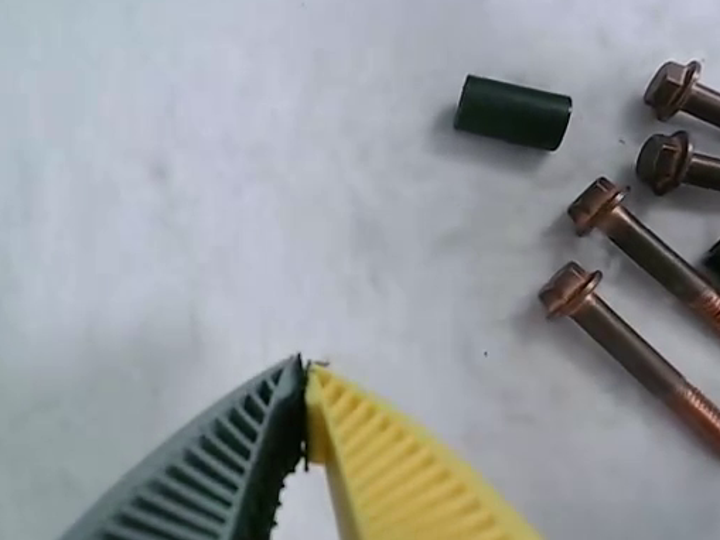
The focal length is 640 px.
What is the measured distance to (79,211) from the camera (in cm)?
18.2

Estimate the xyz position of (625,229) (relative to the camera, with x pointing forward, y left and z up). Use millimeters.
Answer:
(180, -73, 11)

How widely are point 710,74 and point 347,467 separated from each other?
17.9 cm

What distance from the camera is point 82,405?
0.168m

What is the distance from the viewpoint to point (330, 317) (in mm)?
178

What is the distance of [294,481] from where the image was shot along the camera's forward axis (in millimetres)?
166

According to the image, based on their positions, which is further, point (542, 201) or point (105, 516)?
point (542, 201)

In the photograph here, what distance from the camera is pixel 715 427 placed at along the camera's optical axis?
168 millimetres

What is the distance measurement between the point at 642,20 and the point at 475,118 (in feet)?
0.233

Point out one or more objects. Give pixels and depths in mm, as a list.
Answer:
- sleeve (514, 112): 186 mm
- bolts (644, 354): 170 mm

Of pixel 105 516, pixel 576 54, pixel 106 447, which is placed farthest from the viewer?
pixel 576 54

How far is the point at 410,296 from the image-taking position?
0.594ft

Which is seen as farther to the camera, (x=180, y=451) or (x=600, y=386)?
(x=600, y=386)

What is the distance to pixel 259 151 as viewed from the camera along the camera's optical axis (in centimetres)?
19.0

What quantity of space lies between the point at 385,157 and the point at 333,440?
104 millimetres

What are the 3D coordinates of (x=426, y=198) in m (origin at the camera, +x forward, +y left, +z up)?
(0.190, -0.020, 0.021)

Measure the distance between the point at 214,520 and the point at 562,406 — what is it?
11.4cm

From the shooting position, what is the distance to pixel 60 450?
16.5 cm
